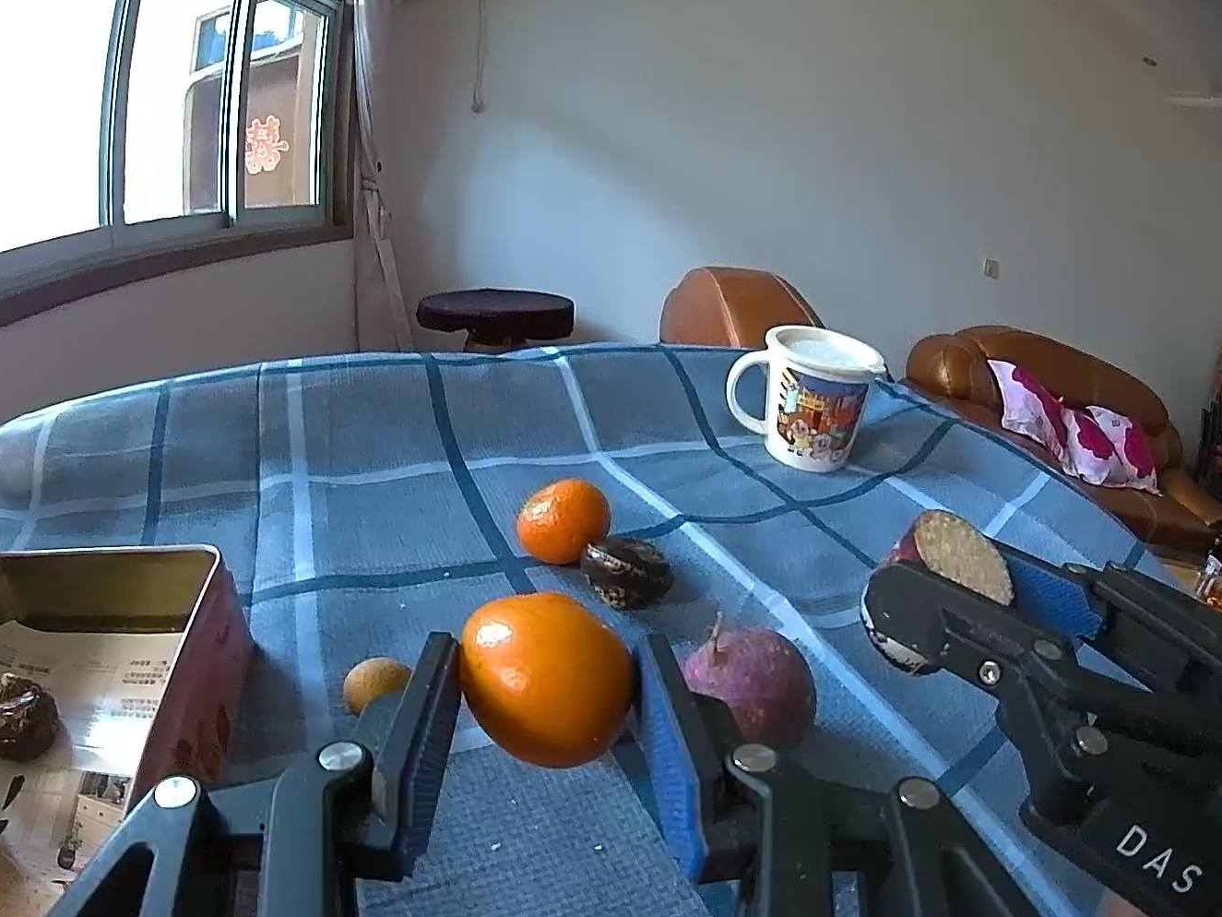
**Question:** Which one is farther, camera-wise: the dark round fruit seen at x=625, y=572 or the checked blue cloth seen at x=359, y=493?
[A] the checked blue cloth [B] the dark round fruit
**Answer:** A

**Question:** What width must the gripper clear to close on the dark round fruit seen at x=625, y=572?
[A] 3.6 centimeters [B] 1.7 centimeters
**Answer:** A

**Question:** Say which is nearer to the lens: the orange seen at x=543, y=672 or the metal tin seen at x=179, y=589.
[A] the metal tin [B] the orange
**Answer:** B

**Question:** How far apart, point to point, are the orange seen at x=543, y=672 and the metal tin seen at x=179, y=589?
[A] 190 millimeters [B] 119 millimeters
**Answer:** A

